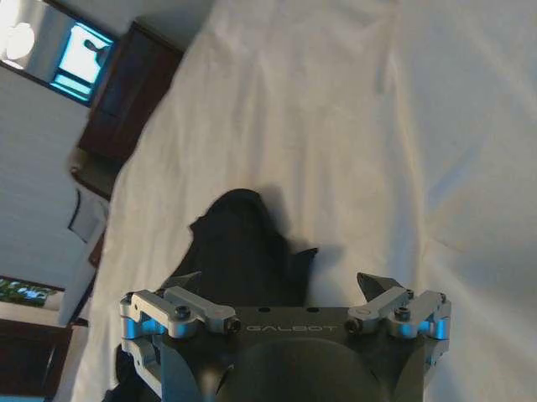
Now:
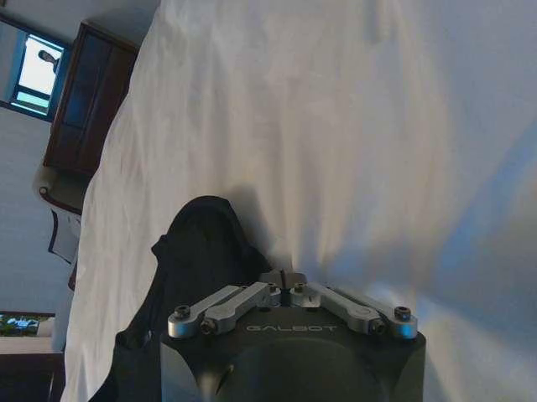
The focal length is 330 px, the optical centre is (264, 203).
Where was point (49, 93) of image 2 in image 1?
[91, 80]
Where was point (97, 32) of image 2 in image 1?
[146, 31]
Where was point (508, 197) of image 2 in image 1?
[442, 205]
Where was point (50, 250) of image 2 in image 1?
[69, 228]
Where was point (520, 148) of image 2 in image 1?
[453, 177]
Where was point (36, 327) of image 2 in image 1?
[44, 299]
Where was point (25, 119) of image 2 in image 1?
[66, 102]
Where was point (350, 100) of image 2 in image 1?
[359, 131]
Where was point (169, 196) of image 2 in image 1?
[206, 186]
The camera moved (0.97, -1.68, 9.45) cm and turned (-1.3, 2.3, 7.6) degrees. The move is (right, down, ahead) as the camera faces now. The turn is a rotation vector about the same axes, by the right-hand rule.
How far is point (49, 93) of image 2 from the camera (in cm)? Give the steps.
Same point in image 1: (91, 80)
Lens distortion: small
Corrected for the turn = (91, 80) rotated by (1.3, -2.3, -7.6) degrees = (56, 94)
Shift in x = 56 - 49 = 7 px, too small to triangulate
Estimated depth ≈ 279.2 cm
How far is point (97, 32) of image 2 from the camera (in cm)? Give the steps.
Same point in image 1: (146, 31)
Lens distortion: small
Corrected for the turn = (146, 31) rotated by (1.3, -2.3, -7.6) degrees = (106, 37)
Shift in x = 106 - 97 = 9 px, too small to triangulate
Estimated depth ≈ 233.4 cm
